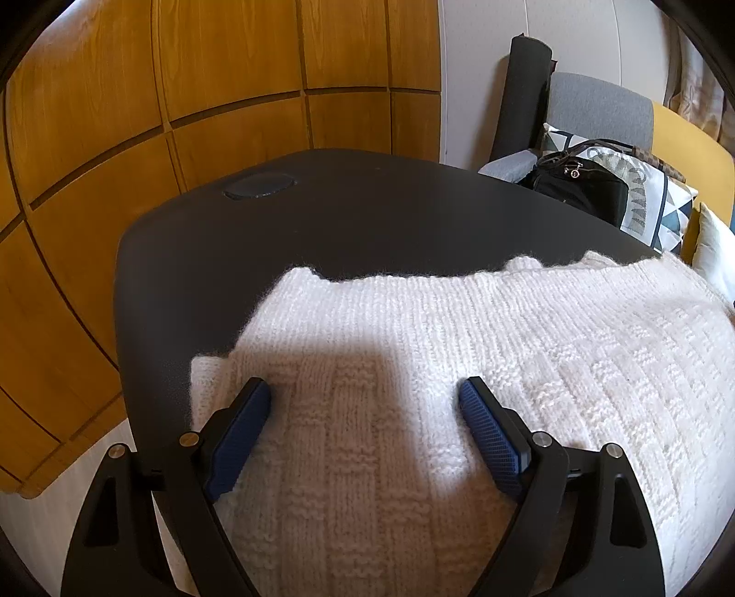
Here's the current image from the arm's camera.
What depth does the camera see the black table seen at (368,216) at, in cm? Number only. 31.1
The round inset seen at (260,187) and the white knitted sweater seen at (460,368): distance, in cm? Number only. 46.1
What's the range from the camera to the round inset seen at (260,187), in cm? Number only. 44.2
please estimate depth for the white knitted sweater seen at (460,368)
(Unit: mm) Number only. 115
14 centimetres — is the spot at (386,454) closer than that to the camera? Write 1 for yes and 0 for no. 1
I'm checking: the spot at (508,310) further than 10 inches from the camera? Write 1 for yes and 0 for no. 0
